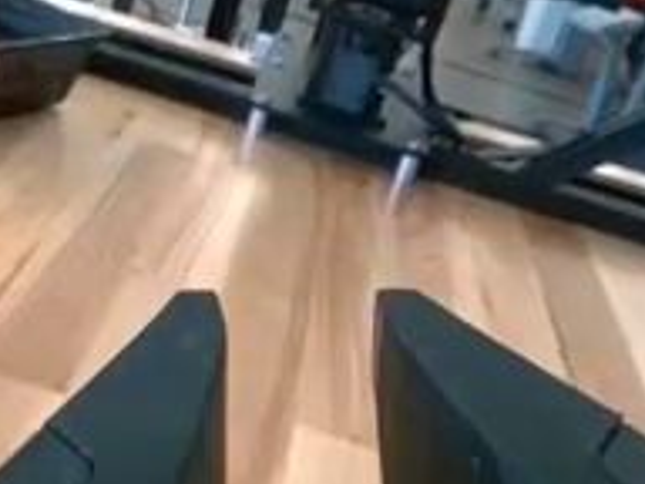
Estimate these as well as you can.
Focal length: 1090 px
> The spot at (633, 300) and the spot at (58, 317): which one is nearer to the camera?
the spot at (58, 317)
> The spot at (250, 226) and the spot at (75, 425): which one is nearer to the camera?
the spot at (75, 425)
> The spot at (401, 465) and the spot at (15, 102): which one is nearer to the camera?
the spot at (401, 465)
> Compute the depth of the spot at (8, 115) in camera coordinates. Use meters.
0.630 metres
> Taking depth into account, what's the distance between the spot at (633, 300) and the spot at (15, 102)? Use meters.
0.386 metres
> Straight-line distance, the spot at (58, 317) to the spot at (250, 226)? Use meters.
0.164 metres
